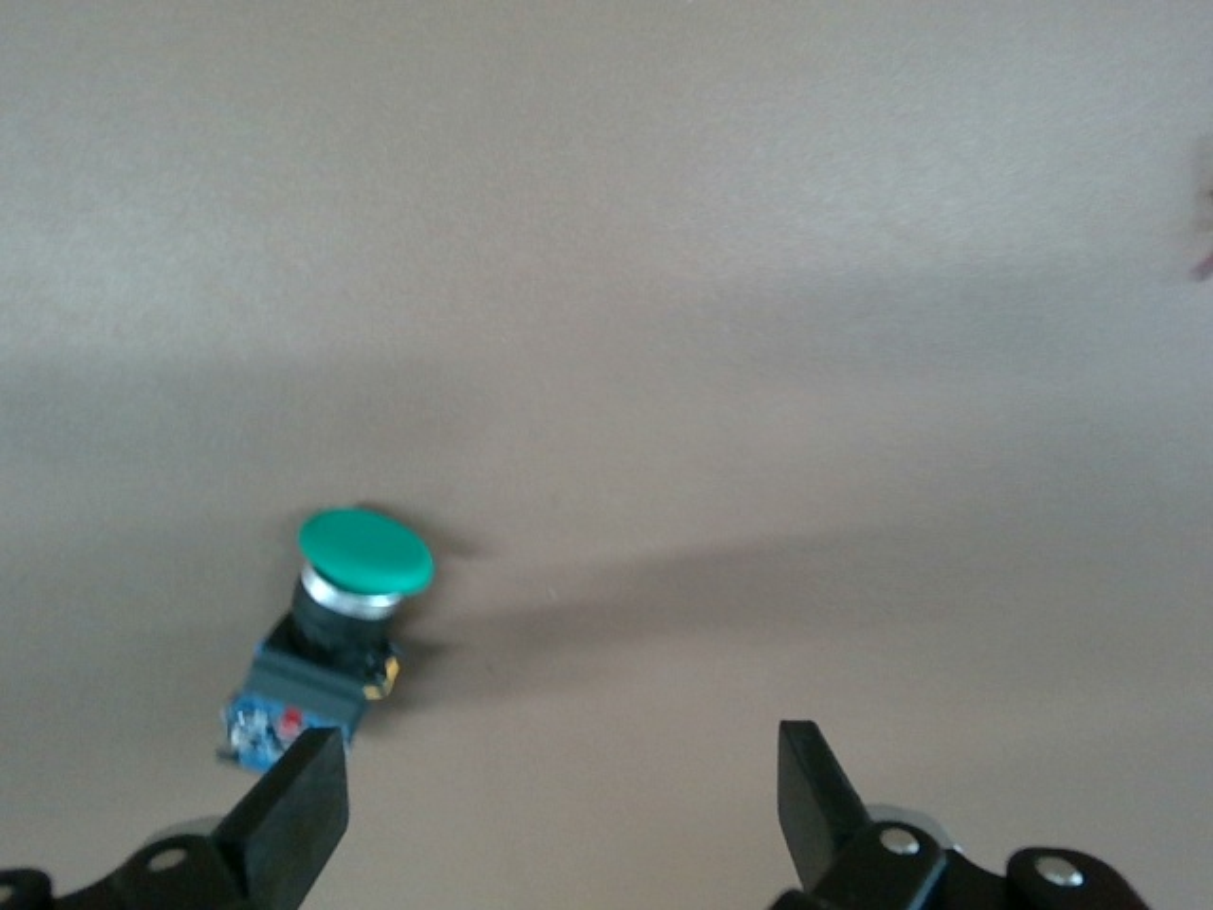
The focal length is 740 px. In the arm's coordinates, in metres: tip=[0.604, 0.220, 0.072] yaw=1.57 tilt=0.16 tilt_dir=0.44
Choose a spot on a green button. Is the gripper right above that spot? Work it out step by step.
Green button: pixel (364, 550)
Going straight down, the gripper lands at: (564, 599)
Error right in the image ≈ -0.056 m
Error up in the image ≈ 0.027 m
Image right, in the arm's axes = (cos(yaw), sin(yaw)) = (cos(1.57), sin(1.57)) = (0.001, 1.000)
Image up, in the arm's axes = (-sin(yaw), cos(yaw)) = (-1.000, 0.001)
Move = error right · image right + error up · image up = -0.056 · (0.001, 1.000) + 0.027 · (-1.000, 0.001) = (-0.027, -0.056) m
Target = tip + move = (0.604, 0.220) + (-0.027, -0.056) = (0.577, 0.164) m
Distance to move = √((-0.027)² + (-0.056)²) = 0.062 m
Lined up (within 0.02 m)? 0.062 ≥ 0.02, so no
